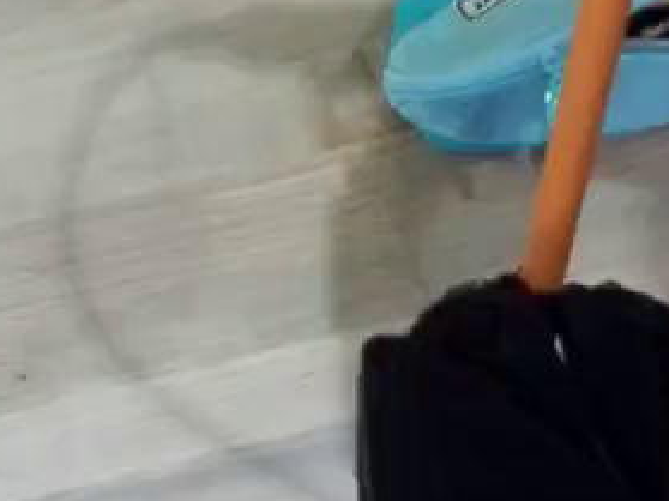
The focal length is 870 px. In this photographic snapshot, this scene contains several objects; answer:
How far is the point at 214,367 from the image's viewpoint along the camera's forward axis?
444 millimetres

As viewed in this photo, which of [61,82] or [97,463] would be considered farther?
[97,463]

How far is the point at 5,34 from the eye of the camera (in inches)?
16.47

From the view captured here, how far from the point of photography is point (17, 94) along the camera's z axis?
1.387 ft

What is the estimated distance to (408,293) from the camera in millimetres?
438

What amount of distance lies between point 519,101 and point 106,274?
0.217 meters

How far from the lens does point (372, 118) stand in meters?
0.425

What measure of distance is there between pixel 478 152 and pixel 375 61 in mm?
67

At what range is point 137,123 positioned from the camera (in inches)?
16.74

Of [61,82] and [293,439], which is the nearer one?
[61,82]

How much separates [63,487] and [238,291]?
137 millimetres

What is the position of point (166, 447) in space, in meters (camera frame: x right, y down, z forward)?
(-0.086, 0.101, 0.450)

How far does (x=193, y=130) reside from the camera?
16.76 inches

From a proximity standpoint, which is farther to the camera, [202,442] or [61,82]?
[202,442]

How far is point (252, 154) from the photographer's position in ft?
1.403

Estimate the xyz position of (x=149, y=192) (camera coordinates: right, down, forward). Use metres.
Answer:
(-0.091, -0.028, 0.430)

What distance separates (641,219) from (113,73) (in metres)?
0.269
